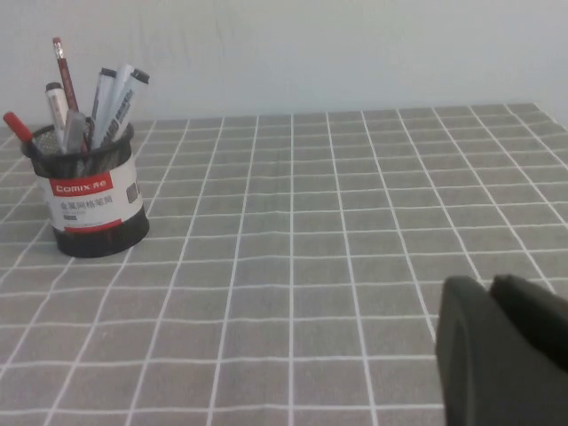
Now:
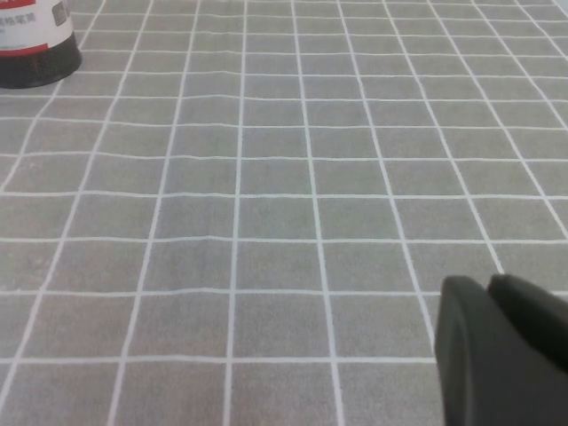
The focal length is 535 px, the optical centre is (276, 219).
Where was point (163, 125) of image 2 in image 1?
[221, 288]
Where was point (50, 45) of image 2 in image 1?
[123, 220]
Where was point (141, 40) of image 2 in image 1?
[200, 205]
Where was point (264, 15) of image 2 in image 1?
[309, 174]
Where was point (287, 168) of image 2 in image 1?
[337, 329]
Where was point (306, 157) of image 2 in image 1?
[355, 317]
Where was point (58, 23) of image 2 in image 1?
[130, 201]
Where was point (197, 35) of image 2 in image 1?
[249, 197]
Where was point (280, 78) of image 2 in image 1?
[326, 236]
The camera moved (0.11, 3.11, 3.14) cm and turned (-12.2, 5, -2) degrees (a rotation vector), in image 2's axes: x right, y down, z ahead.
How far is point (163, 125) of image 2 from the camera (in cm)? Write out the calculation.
Same point in image 1: (221, 288)
Lens distortion: small
Corrected for the turn = (221, 288) rotated by (12.2, -5, 2) degrees = (173, 171)
Disparity in y = 171 - 125 = 46 px
Pixels from centre = 171 - 219 = -48 px
Depth = (focal length * move down - pixels from centre * move ahead) / disparity = (535 * 3.11 - (-48) * 3.14) / 46 = (1663.85 - (-150.72)) / 46 = 1814.57 / 46 = 39.4 cm
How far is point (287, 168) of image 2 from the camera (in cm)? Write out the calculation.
Same point in image 1: (337, 329)
Lens distortion: small
Corrected for the turn = (337, 329) rotated by (12.2, -5, 2) degrees = (287, 214)
Disparity in y = 214 - 168 = 46 px
Pixels from centre = 214 - 219 = -5 px
Depth = (focal length * move down - pixels from centre * move ahead) / disparity = (535 * 3.11 - (-5) * 3.14) / 46 = (1663.85 - (-15.7)) / 46 = 1679.55 / 46 = 36.5 cm
